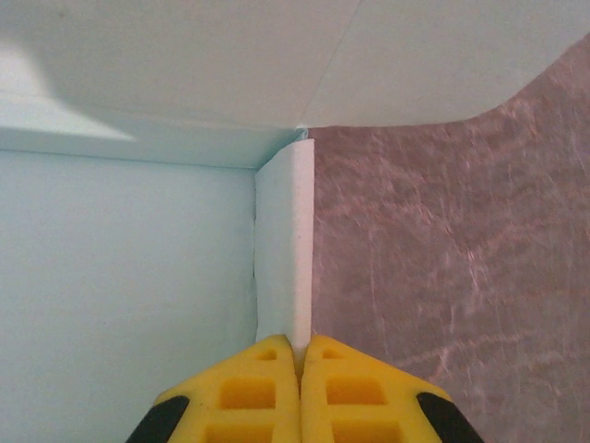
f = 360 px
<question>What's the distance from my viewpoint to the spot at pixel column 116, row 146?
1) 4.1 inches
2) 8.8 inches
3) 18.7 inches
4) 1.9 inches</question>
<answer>1)</answer>
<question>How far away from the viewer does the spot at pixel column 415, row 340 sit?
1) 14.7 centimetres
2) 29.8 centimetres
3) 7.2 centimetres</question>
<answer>1)</answer>
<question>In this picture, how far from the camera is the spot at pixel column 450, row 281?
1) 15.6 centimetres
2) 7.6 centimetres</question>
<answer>1)</answer>
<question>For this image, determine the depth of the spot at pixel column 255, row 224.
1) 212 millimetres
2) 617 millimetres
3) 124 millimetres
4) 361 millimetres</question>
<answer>3)</answer>
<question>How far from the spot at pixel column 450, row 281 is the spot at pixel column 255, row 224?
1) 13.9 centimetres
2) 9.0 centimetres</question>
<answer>2)</answer>
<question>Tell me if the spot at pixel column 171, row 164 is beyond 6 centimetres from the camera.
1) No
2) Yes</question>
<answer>2)</answer>
